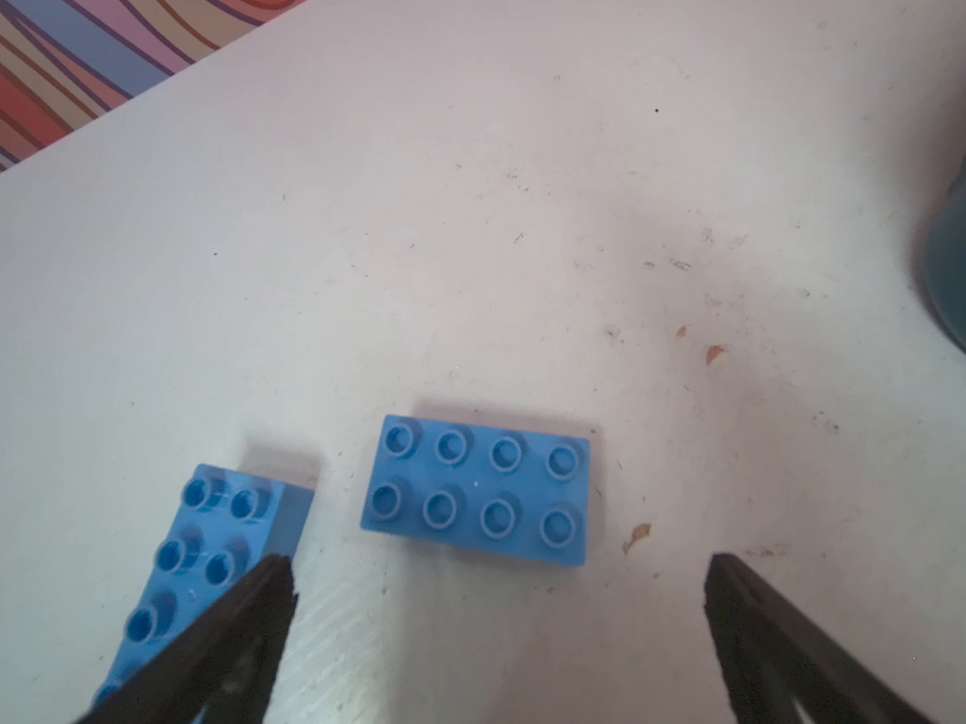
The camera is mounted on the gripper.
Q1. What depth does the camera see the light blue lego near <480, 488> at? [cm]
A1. 12.7 centimeters

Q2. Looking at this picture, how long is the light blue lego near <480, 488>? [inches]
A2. 2.5 inches

